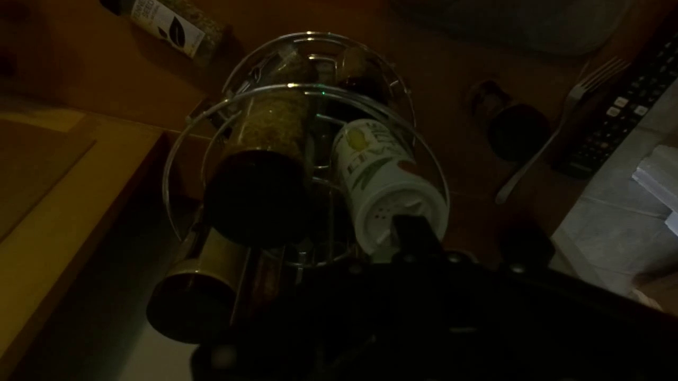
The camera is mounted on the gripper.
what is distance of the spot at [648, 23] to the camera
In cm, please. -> The spot at [648, 23] sits about 34.3 centimetres away.
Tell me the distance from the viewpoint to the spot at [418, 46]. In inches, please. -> The camera is 14.0 inches from the spot at [418, 46].
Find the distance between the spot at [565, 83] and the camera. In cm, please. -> 37.8 centimetres.
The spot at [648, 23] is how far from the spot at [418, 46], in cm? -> I get 20.1 centimetres.
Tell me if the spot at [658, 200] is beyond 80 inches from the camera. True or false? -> False
